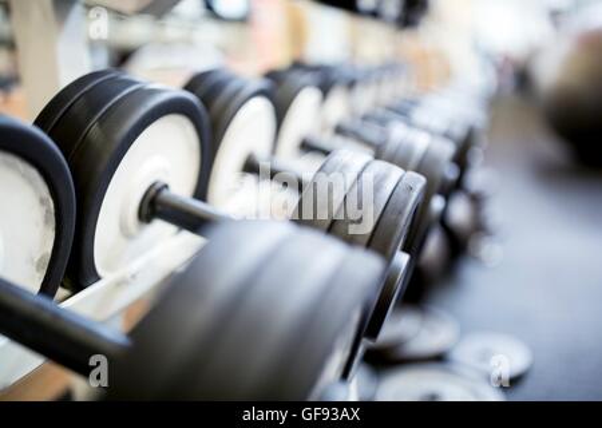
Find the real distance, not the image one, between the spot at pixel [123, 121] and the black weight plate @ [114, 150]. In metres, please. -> A straight line from the spot at pixel [123, 121] to the black weight plate @ [114, 150] would be 0.026 metres long.
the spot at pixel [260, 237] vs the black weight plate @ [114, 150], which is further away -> Between the black weight plate @ [114, 150] and the spot at pixel [260, 237], the one that lies farther from the camera is the black weight plate @ [114, 150].
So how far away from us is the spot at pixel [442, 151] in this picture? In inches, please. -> The range from the camera to the spot at pixel [442, 151] is 31.2 inches.
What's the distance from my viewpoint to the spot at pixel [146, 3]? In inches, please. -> Seen from the camera, the spot at pixel [146, 3] lies at a depth of 25.1 inches.
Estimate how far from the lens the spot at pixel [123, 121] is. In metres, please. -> From the lens, the spot at pixel [123, 121] is about 0.593 metres away.
